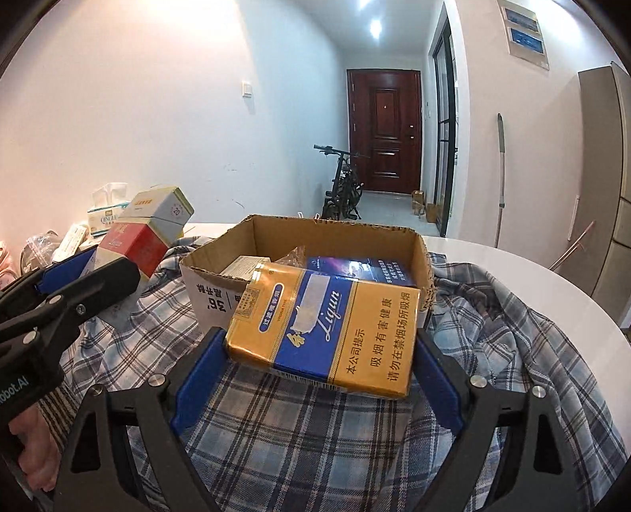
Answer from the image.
Q: Can you tell how far the dark blue pack located at column 367, row 268 is from the camera? (in centimetres) Number only.
A: 22.3
Q: Which is the more distant of point column 205, row 317 and the cardboard box located at column 336, row 232?
A: cardboard box located at column 336, row 232
Q: Of point column 220, row 423 and point column 287, row 239, which one is farther from the camera?
A: point column 287, row 239
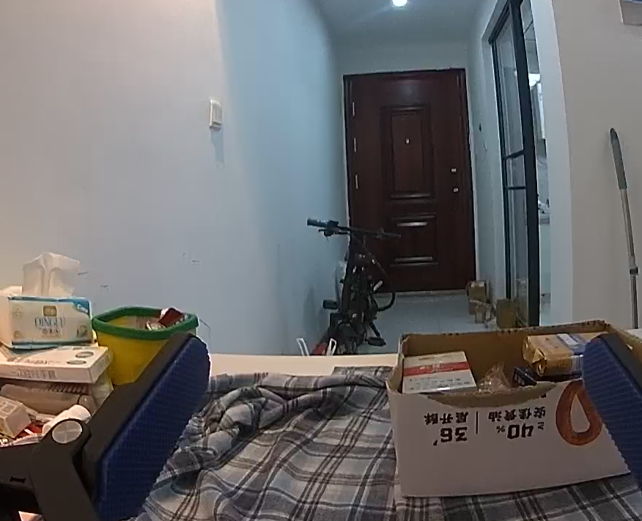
Q: Can you tell how far the plaid cloth located at column 286, row 502 is from the camera? (in centimetres) Number only.
A: 31.0
Q: Which is the more distant of point column 615, row 408 and point column 427, row 209?
A: point column 427, row 209
Q: Of point column 28, row 295 and point column 389, row 317, which one is farther from the camera?
A: point column 389, row 317
